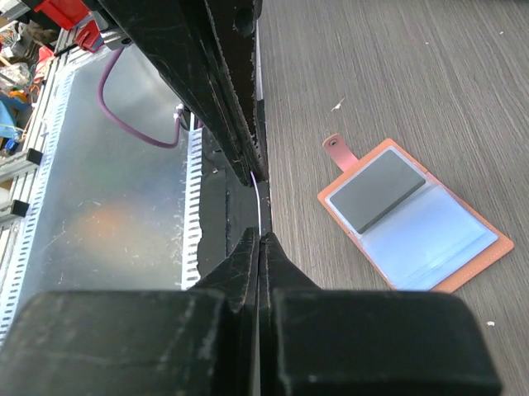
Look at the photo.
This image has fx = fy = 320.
The grey credit card vs the card holder at (431, 242): smaller in real life is the grey credit card.
Considering only the image's vertical axis, the way the card holder at (431, 242) lies from the grey credit card is down.
To be horizontally centred in the photo, the grey credit card would need to move left.
